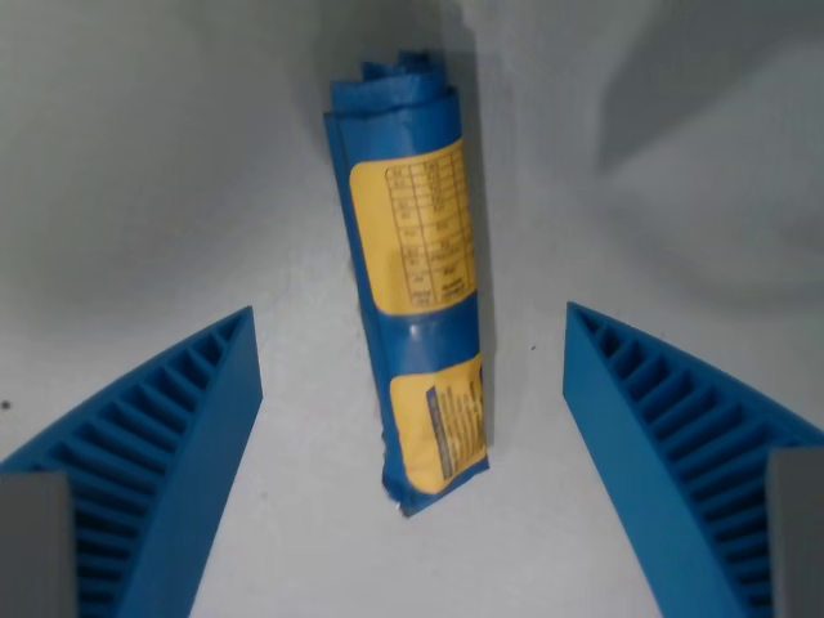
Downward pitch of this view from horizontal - 65 degrees
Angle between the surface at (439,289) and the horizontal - 12 degrees
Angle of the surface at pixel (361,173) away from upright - 56 degrees
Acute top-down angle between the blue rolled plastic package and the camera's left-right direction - 83 degrees
